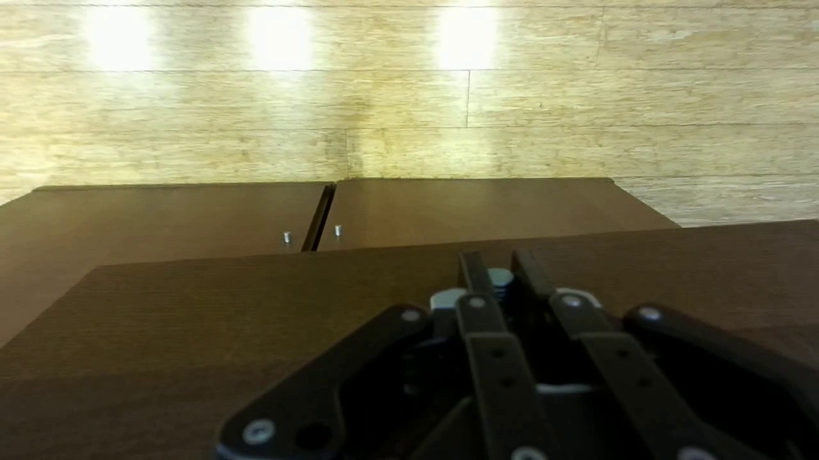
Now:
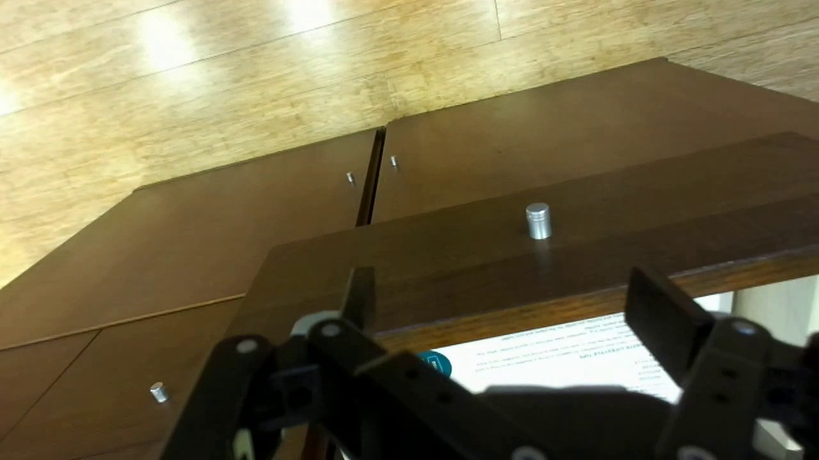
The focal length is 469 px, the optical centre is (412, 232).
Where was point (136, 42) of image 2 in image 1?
[80, 35]
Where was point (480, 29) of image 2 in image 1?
[449, 112]
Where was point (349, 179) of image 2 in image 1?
[286, 239]
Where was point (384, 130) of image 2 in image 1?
[333, 187]
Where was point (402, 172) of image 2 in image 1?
[343, 244]
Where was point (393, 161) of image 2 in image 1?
[337, 230]
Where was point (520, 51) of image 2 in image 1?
[483, 142]
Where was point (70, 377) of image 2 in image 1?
out of view
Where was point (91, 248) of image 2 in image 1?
out of view
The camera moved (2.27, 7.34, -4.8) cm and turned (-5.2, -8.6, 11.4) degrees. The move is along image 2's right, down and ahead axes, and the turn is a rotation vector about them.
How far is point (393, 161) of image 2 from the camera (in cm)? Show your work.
Same point in image 1: (337, 230)
Lens distortion: small
With the camera's turn undone = (337, 230) rotated by (5.2, 8.6, -11.4) degrees = (404, 196)
Shift in y = 196 - 161 = 35 px
Pixels from centre = 196 - 232 = -36 px
Depth = (focal length * move down - pixels from centre * move ahead) / shift = (469 * 7.34 - (-36) * (-4.8)) / 35 = (3442.46 - 172.8) / 35 = 3269.66 / 35 = 93.4 cm
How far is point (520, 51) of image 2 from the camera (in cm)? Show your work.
Same point in image 1: (483, 142)
Lens distortion: small
With the camera's turn undone = (483, 142) rotated by (5.2, 8.6, -11.4) degrees = (534, 73)
Shift in y = 73 - 51 = 22 px
Pixels from centre = 73 - 232 = -159 px
Depth = (focal length * move down - pixels from centre * move ahead) / shift = (469 * 7.34 - (-159) * (-4.8)) / 22 = (3442.46 - 763.2) / 22 = 2679.26 / 22 = 121.8 cm
